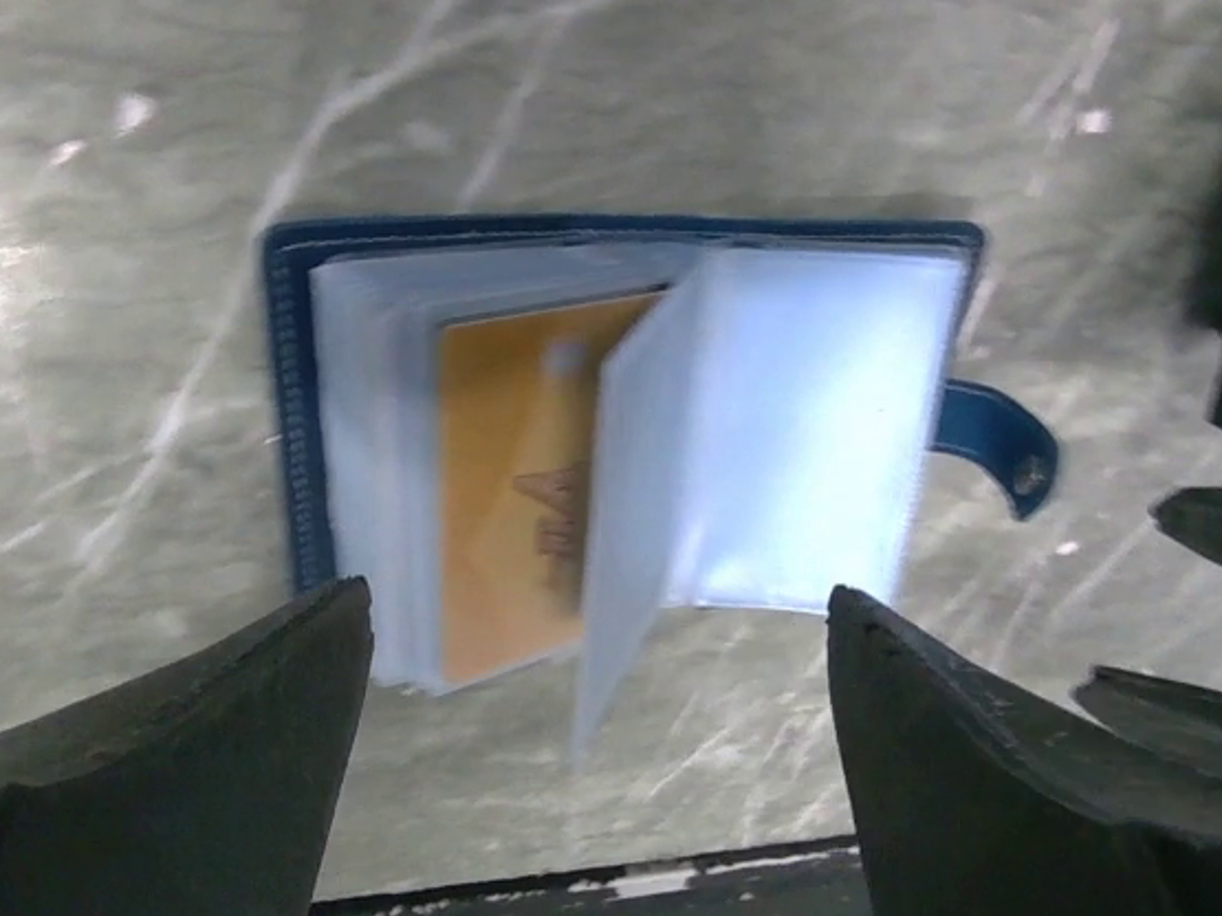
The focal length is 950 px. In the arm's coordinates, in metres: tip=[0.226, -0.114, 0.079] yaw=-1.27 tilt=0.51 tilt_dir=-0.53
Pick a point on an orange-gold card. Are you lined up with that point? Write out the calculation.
Orange-gold card: at (516, 384)
Spot straight below the gripper: (508, 455)
Error right in the image ≈ 0.003 m
Error up in the image ≈ 0.015 m
Image right, in the arm's axes = (cos(yaw), sin(yaw)) = (cos(-1.27), sin(-1.27)) = (0.296, -0.955)
Image up, in the arm's axes = (-sin(yaw), cos(yaw)) = (0.955, 0.296)
Move = error right × image right + error up × image up = 0.003 × (0.296, -0.955) + 0.015 × (0.955, 0.296) = (0.015, 0.002) m
Goal = tip + move = (0.226, -0.114) + (0.015, 0.002) = (0.241, -0.112) m
Length of the move = √(0.015² + 0.002²) = 0.015 m
Lined up (within 0.02 m)? 0.015 < 0.02, so yes
